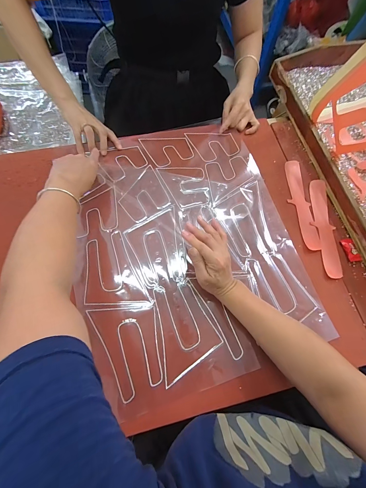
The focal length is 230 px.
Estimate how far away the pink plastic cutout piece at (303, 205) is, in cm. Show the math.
Edges: (287, 161), (312, 250)
Actual size ≈ 21.1 cm
Size in the image = √((312 - 287)² + (250 - 161)²) = 92 px
Depth = focal length · actual size / size in the image = 230 · 21.1 / 92 = 52.8 cm
